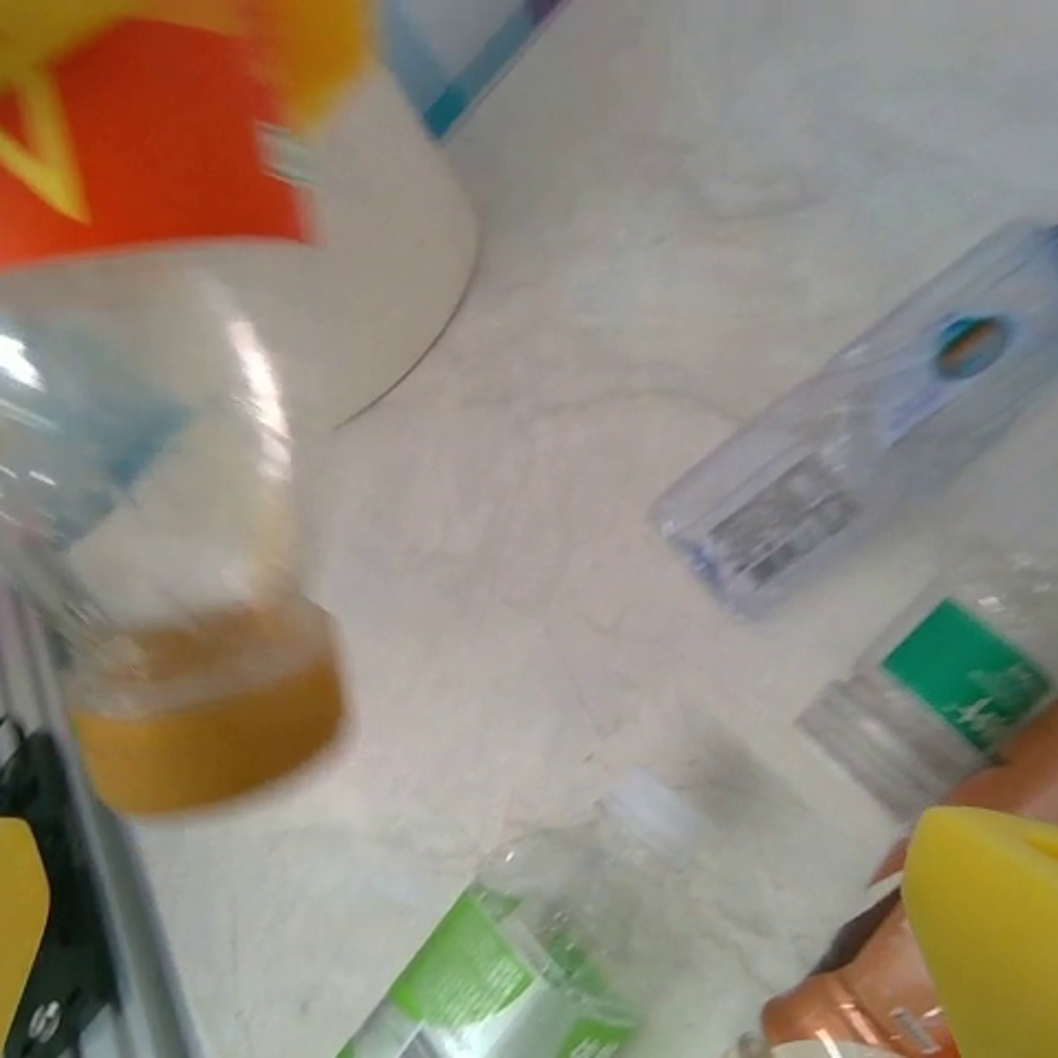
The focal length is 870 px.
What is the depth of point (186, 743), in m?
0.11
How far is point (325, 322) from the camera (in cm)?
47.0
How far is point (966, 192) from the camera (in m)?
0.35
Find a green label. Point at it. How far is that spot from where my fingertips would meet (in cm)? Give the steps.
Where the fingertips would meet: pixel (470, 858), depth ≈ 9.3 cm
Green label: pixel (955, 662), depth ≈ 22.9 cm
Forward = object depth - fingertip depth = 22.9 - 9.3 = 13.6 cm
Right of the fingertips ≈ 13.1 cm
Down from the fingertips ≈ 0.0 cm
Distance = sqrt(forward^2 + right^2 + down^2) = sqrt(13.6^2 + 13.1^2 + 0.0^2) = 18.9 cm
